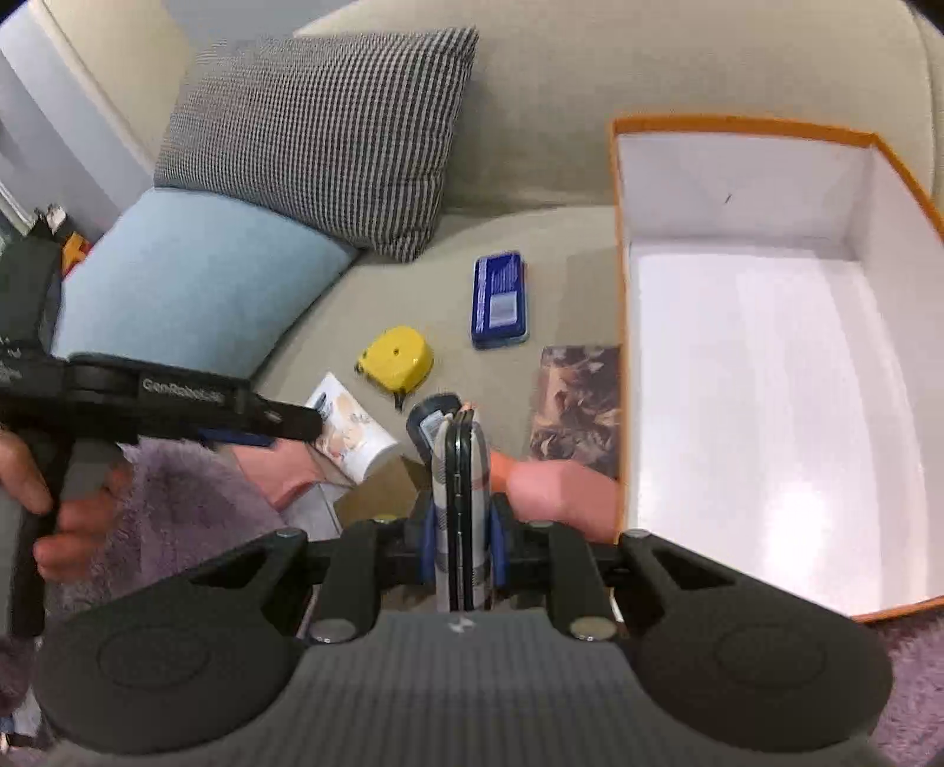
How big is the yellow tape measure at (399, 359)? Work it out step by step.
Actual size ≈ 5.1 cm
Edges: (377, 387), (421, 334)
Size in the image = √((421 − 377)² + (387 − 334)²) = 69 px
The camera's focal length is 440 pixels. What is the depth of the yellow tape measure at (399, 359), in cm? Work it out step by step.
Distance from the camera = focal length × actual size / size in the image = 440 × 5.1 / 69 = 32.5 cm
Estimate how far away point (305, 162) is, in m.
0.380
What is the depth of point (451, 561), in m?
0.114
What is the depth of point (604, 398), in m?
0.237
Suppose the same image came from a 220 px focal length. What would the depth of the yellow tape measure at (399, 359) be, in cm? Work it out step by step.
Distance from the camera = focal length × actual size / size in the image = 220 × 5.1 / 69 = 16.3 cm
